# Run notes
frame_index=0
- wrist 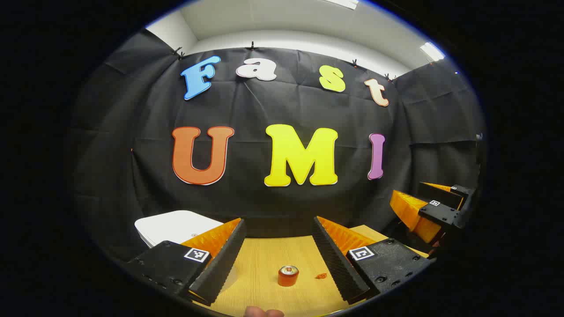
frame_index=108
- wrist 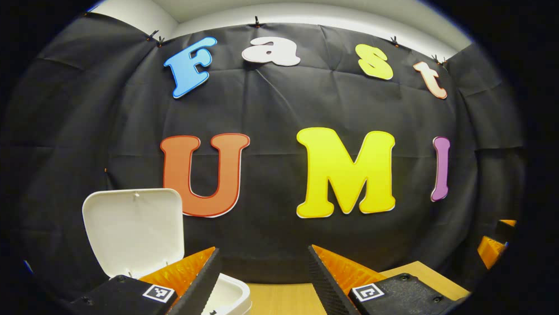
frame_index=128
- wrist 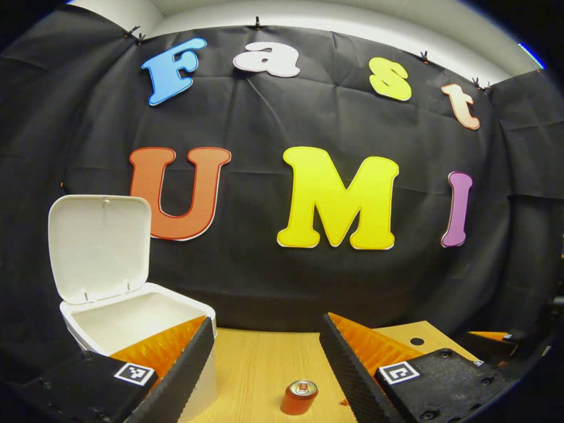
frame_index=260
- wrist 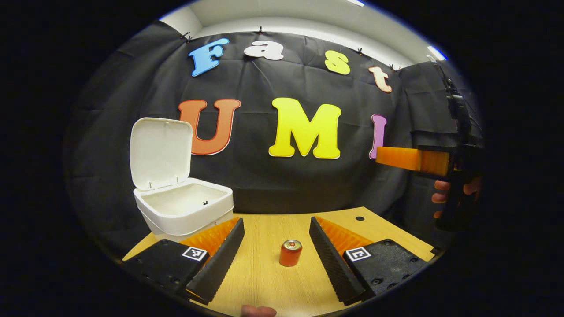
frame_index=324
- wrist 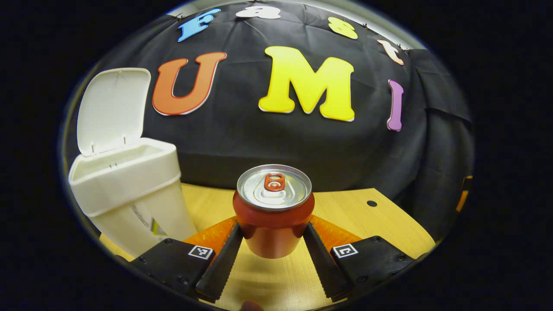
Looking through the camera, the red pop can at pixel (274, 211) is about 9 centimeters away.
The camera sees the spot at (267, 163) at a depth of 47 centimeters.
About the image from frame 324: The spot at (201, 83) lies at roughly 36 centimeters from the camera.
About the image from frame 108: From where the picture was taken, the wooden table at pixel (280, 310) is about 35 centimeters away.
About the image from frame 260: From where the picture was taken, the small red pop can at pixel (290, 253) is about 31 centimeters away.
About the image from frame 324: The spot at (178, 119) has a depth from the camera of 38 centimeters.
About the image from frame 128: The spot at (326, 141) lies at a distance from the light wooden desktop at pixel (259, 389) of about 74 centimeters.
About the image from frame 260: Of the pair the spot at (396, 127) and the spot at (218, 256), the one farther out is the spot at (396, 127).
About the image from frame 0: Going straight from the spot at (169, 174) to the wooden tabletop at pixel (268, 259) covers 61 centimeters.
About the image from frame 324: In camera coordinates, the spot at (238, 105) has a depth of 40 centimeters.
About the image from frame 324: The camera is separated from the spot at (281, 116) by 42 centimeters.
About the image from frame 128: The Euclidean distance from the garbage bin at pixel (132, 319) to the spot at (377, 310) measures 66 centimeters.
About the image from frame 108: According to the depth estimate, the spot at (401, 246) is 46 centimeters from the camera.
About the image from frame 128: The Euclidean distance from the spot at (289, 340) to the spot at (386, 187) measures 59 centimeters.
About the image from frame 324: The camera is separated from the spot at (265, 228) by 9 centimeters.
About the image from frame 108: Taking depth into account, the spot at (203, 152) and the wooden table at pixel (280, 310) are 63 centimeters apart.
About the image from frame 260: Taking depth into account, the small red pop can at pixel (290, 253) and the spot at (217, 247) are 32 centimeters apart.
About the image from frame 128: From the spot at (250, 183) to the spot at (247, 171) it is 4 centimeters.
